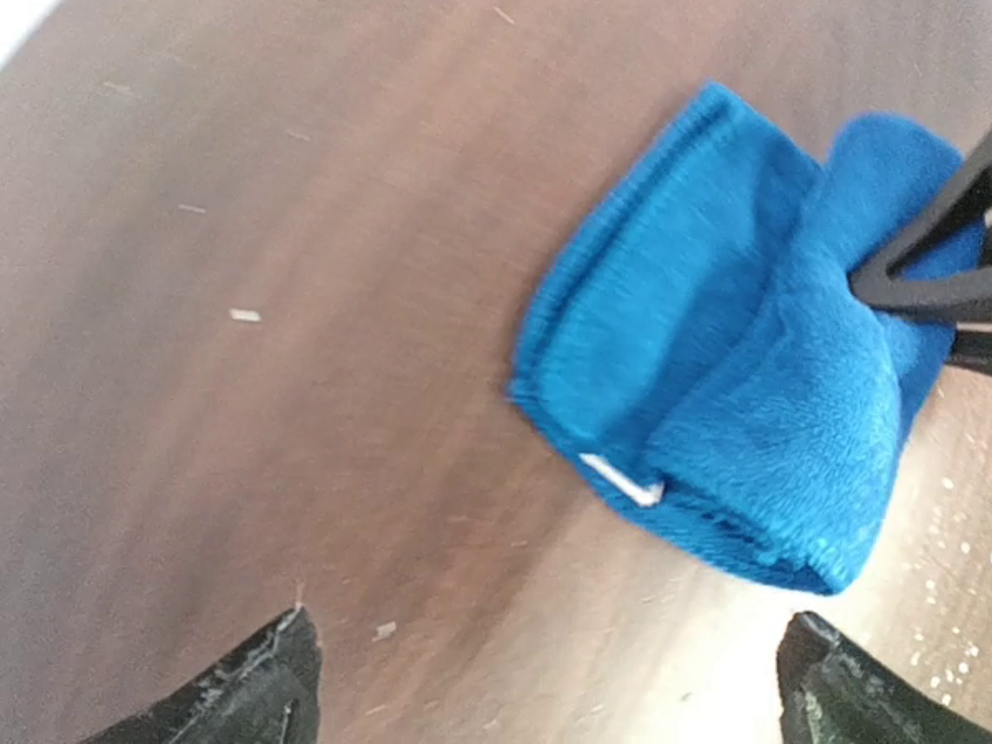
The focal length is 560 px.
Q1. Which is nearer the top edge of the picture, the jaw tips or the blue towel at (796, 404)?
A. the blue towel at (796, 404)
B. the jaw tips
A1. A

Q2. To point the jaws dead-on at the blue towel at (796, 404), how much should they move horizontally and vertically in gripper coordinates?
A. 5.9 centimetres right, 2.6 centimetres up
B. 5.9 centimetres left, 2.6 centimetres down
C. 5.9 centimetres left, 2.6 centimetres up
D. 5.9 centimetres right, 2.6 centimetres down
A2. A

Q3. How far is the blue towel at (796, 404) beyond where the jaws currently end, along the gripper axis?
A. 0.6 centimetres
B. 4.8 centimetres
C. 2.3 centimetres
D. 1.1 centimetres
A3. B

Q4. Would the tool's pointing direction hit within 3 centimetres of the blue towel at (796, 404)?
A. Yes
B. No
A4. B

